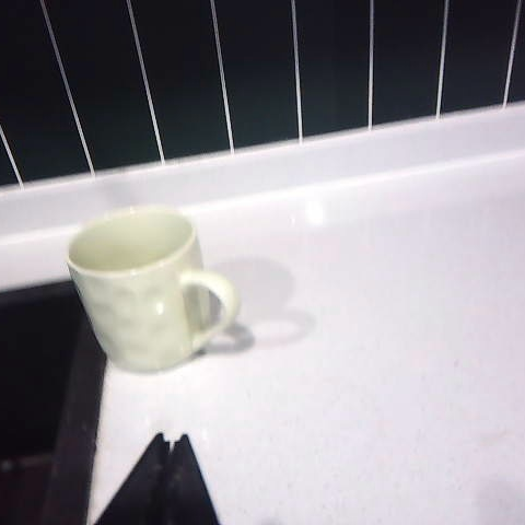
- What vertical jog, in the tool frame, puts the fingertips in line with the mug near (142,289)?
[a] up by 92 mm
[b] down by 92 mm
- b
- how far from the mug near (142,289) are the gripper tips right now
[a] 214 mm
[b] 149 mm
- a
